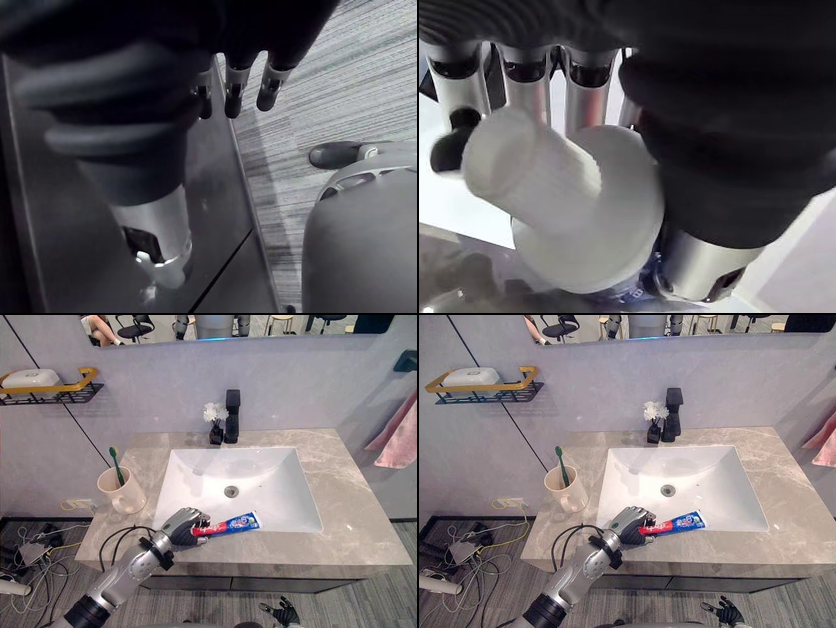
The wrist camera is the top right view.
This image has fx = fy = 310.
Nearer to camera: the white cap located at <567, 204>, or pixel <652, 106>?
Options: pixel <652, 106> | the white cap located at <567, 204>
pixel <652, 106>
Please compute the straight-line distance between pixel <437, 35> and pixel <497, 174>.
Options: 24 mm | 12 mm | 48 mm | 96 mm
48 mm
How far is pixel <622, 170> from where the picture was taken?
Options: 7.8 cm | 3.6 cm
7.8 cm
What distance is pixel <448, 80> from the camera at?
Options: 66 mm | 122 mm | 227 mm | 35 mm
122 mm
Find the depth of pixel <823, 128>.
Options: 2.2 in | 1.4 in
2.2 in
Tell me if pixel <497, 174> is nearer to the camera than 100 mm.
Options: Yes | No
Yes
